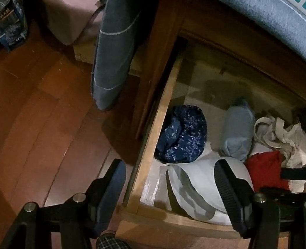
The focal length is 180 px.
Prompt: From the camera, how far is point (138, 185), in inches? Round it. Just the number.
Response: 7

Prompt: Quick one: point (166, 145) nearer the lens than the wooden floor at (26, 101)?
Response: yes

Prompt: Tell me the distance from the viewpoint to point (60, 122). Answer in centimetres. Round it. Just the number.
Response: 50

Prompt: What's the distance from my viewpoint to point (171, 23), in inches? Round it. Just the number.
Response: 6

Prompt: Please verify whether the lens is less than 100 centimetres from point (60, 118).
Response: yes

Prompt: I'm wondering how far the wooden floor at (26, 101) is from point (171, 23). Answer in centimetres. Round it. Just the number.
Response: 56

